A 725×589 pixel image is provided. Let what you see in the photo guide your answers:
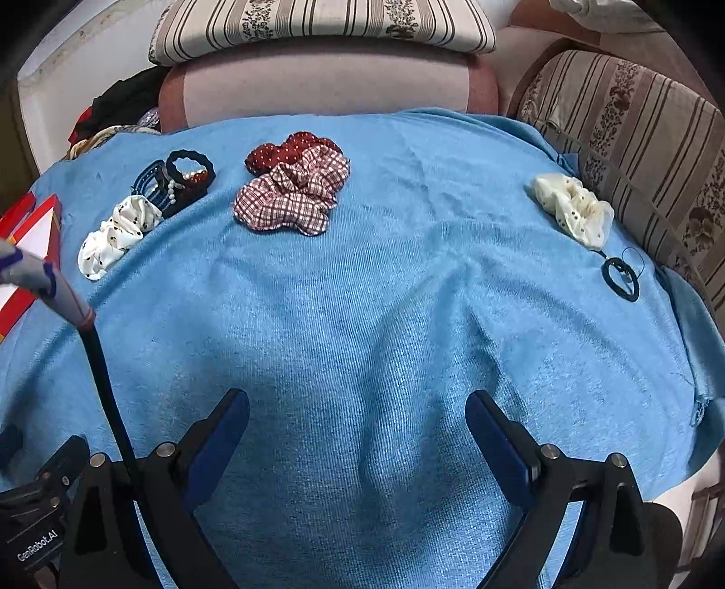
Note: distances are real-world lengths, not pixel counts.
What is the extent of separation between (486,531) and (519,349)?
103mm

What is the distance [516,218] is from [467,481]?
24.3cm

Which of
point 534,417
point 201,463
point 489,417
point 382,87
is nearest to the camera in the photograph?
point 201,463

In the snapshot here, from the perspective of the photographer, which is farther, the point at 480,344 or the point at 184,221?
the point at 184,221

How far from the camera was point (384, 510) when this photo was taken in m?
0.097

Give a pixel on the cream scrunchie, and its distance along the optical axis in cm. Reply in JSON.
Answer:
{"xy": [573, 211], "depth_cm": 22.0}

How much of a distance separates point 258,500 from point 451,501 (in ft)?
0.283

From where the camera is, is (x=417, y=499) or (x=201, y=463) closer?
(x=201, y=463)

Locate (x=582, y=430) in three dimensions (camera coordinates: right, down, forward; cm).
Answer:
(13.2, 6.9, 11.2)

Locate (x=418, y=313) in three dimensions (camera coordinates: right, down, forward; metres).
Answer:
(0.035, 0.000, 0.159)

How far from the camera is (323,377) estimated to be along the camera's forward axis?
13.7cm

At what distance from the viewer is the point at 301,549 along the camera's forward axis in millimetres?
85

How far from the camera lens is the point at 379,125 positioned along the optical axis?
370mm

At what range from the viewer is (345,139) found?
32.1 centimetres

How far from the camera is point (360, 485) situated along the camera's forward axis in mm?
105

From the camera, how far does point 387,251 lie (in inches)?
7.68

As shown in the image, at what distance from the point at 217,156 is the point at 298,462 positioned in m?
0.357

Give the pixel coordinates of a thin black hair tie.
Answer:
(621, 279)

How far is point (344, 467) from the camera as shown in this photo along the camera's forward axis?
0.110 metres
